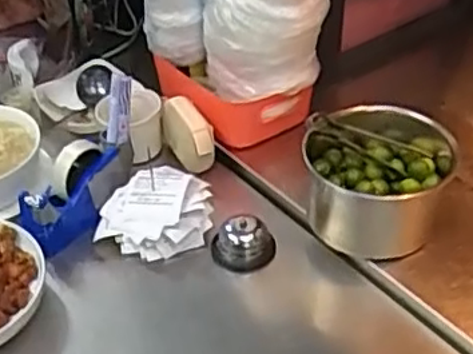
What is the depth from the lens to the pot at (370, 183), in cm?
92.2
